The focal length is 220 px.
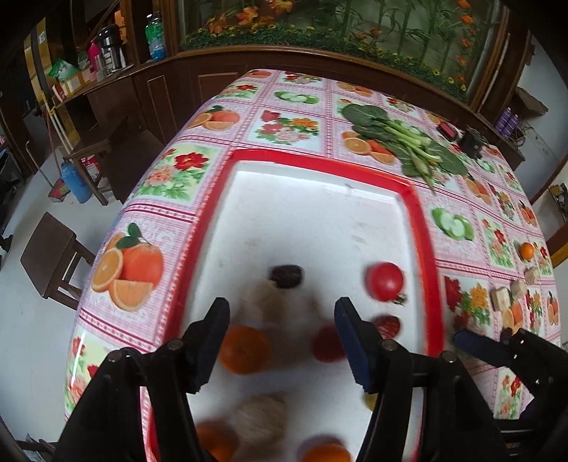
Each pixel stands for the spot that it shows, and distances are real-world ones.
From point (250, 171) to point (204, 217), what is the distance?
8.7 centimetres

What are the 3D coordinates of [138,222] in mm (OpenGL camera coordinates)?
(-140, 22, -180)

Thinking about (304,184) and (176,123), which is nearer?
(304,184)

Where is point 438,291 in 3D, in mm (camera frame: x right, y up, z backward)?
(134, -39, -148)

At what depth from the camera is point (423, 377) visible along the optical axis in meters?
0.06

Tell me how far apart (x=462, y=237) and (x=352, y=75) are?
1.04 meters

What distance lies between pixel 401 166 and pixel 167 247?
0.31m

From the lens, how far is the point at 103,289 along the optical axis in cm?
14.5

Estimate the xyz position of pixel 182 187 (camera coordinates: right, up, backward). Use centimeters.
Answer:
(-10.4, 6.0, -20.7)

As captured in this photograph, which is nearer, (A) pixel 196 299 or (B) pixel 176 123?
(A) pixel 196 299

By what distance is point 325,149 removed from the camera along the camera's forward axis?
0.27 meters

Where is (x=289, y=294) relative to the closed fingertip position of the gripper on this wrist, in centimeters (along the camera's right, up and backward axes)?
(0.6, -0.4, -3.7)

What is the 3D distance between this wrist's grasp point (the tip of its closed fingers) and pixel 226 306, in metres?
0.04

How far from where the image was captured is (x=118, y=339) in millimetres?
129

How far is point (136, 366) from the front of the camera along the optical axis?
0.206 ft

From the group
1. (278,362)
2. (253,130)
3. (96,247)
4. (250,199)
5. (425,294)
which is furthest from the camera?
(96,247)

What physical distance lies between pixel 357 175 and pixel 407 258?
101mm

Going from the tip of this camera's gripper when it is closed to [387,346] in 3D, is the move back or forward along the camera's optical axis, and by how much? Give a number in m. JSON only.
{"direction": "back", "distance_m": 0.059}

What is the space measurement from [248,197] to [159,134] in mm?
1306

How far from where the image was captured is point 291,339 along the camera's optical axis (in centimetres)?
15.0

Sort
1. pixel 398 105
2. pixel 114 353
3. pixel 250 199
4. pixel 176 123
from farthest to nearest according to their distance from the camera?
pixel 176 123 > pixel 398 105 > pixel 250 199 > pixel 114 353

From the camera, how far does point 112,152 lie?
2.259 feet

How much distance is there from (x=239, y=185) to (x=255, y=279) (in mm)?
104

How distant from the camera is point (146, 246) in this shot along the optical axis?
0.17 meters

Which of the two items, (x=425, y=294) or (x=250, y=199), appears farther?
(x=250, y=199)

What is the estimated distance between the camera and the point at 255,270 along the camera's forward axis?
17.5 centimetres

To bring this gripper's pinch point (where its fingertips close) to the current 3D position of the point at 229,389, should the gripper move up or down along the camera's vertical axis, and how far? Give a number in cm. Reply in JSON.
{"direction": "down", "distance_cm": 6.8}
